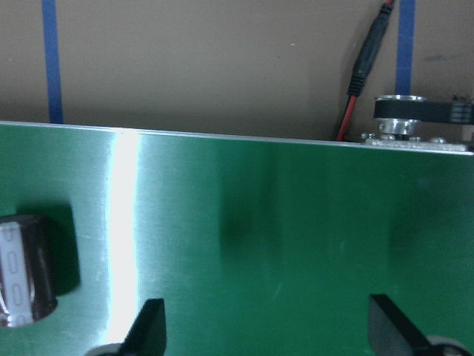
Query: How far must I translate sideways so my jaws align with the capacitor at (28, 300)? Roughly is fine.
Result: 121 mm left.
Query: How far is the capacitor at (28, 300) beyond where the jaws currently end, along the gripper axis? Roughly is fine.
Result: ~16 mm.
